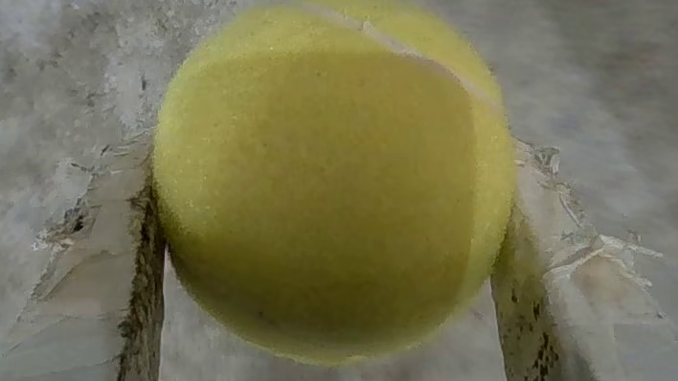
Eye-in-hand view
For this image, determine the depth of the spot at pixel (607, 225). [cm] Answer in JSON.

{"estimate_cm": 23.7}

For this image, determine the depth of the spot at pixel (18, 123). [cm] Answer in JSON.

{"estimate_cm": 23.0}

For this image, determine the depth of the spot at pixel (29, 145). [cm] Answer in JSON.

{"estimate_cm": 23.3}

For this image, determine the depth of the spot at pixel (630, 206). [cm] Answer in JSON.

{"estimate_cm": 23.4}

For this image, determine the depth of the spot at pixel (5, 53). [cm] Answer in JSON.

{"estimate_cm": 21.9}

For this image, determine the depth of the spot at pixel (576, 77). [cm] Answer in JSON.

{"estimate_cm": 21.7}

